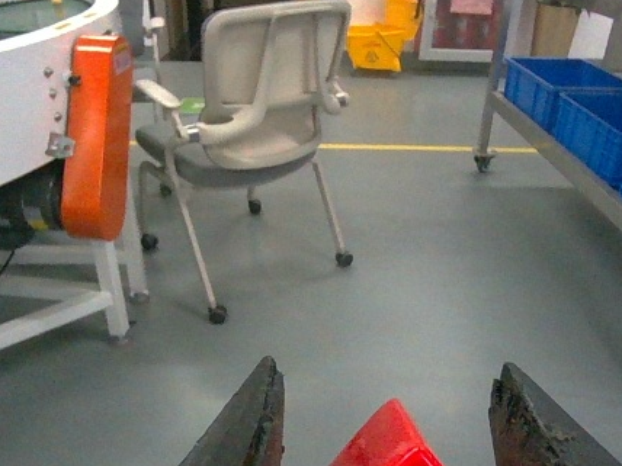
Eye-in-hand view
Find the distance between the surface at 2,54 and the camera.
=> around 1.1 m
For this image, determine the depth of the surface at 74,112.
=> around 1.2 m
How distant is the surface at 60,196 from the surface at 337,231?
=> around 1.0 m
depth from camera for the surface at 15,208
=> around 1.3 m
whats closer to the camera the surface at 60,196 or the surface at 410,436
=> the surface at 410,436
